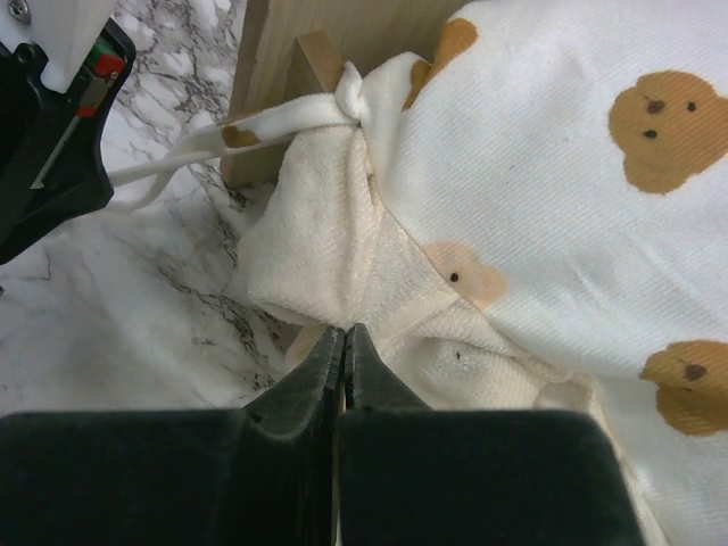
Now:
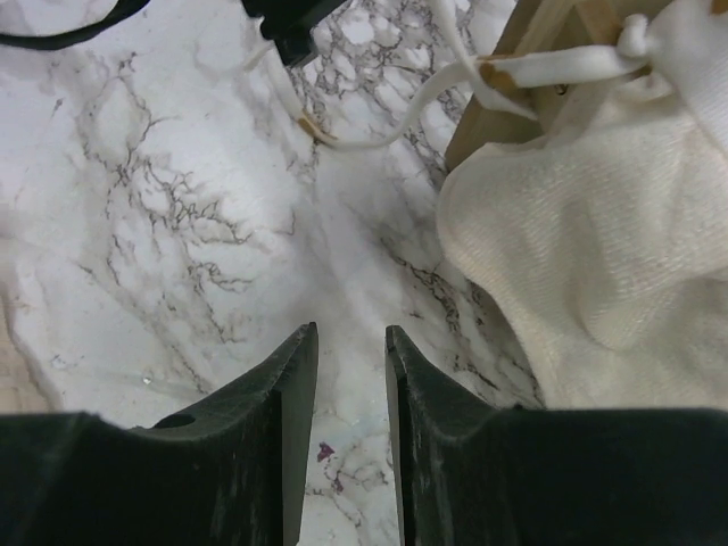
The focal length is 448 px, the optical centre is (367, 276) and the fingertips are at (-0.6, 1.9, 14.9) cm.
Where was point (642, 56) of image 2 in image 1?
[355, 118]
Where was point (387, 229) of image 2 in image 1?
[165, 256]
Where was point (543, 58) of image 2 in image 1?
[276, 112]
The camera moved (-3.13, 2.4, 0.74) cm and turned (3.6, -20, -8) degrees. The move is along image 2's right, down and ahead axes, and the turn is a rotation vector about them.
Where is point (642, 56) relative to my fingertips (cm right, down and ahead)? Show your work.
Same point in image 1: (355, 118)
Lens distortion: small
Corrected for the turn = (355, 118) rotated by (-3.6, 20, 8) degrees = (537, 152)
Disparity in x = 537 - 642 = -105 px
Pixels from centre = 537 - 367 = 170 px
Depth = (focal length * move right - pixels from centre * move ahead) / disparity = (448 * (-3.13) - 170 * 0.74) / (-105) = (-1402.24 - 125.8) / (-105) = -1528.04 / (-105) = 14.6 cm
Right of the camera ≈ 9.1 cm
Down from the camera ≈ -7.3 cm
From the fingertips = (right, down, depth) - fingertips = (9.1, -7.3, 14.6) - (-0.6, 1.9, 14.9) = (9.7, -9.2, -0.3) cm
Between the fingers? no
